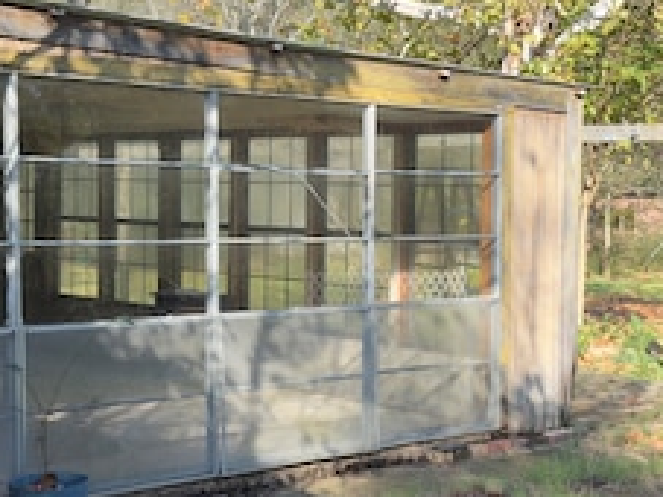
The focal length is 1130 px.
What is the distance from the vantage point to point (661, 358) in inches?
454

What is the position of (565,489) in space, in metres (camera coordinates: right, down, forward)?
(1.42, 1.47, 6.73)

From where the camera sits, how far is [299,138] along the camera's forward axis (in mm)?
7373

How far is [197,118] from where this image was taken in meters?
6.78

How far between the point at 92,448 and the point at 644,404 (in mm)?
5034

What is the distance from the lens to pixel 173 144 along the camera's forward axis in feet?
23.3

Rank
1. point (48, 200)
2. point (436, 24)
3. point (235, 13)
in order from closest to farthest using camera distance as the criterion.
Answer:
point (48, 200) < point (436, 24) < point (235, 13)

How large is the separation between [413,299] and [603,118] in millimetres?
6538

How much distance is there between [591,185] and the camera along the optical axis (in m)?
16.0

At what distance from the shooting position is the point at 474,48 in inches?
549

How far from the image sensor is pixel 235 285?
7023mm

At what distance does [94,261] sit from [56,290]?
369 millimetres

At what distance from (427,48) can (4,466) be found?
10.3 metres

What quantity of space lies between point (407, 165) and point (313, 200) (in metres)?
0.72

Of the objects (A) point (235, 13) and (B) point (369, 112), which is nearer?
(B) point (369, 112)

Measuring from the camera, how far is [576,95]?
27.4ft

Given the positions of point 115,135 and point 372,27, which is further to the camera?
point 372,27

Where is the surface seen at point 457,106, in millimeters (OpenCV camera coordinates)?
(853, -948, 7643)

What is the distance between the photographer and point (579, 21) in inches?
488

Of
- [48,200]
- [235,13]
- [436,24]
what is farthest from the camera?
[235,13]

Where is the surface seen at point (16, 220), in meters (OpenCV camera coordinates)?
(-1.56, -0.13, 5.94)

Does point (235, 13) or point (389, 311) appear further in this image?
point (235, 13)

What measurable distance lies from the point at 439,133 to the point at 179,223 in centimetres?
194
